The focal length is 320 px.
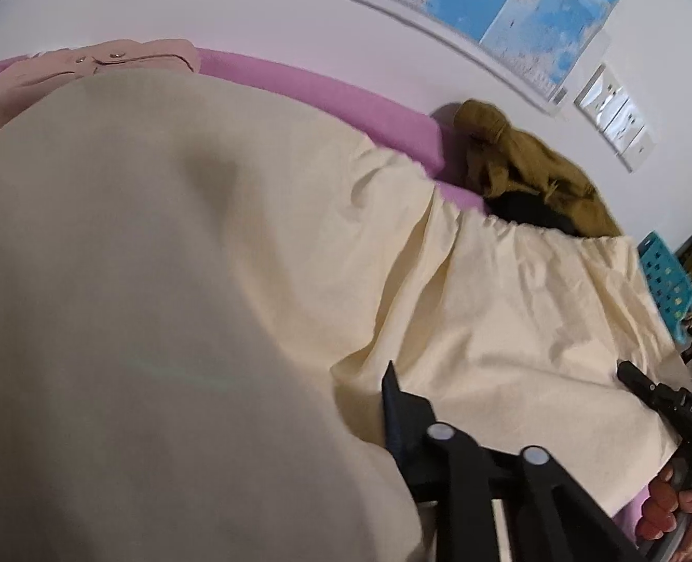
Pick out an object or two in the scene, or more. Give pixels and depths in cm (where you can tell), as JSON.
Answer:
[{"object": "olive garment", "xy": [525, 164], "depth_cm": 28.1}, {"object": "perforated blue basket", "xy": [665, 278]}]

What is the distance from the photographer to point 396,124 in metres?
0.312

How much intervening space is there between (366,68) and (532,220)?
0.772 feet

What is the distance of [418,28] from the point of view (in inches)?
9.51

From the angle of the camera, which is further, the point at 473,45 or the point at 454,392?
the point at 473,45

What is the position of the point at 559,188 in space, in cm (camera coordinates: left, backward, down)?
(-23.6, -28.8, -10.4)

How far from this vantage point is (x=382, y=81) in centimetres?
29.6

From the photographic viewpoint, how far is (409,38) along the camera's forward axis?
0.829 feet

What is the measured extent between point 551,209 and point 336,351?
0.983 ft

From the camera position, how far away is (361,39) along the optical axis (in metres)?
0.251

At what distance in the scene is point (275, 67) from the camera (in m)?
0.255

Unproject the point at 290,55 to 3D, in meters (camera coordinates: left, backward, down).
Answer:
(0.054, -0.258, -0.225)

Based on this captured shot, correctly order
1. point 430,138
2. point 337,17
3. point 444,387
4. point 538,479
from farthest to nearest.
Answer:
point 430,138, point 337,17, point 444,387, point 538,479

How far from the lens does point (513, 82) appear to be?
0.293m

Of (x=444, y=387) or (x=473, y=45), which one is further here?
(x=473, y=45)

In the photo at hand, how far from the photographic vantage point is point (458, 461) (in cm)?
6.3

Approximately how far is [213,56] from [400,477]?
335mm

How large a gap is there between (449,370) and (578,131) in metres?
0.455
